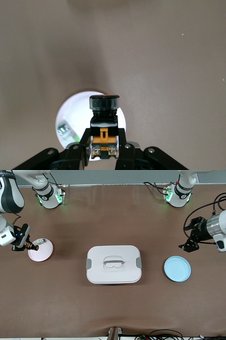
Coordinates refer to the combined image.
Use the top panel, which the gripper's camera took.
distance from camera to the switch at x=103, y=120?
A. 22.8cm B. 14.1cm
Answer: B
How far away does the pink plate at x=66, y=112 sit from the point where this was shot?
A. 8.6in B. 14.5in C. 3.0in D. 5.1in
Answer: B
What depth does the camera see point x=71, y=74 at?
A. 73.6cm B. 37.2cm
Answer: B
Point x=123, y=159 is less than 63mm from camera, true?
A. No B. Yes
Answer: A
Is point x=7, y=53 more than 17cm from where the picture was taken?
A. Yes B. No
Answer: A
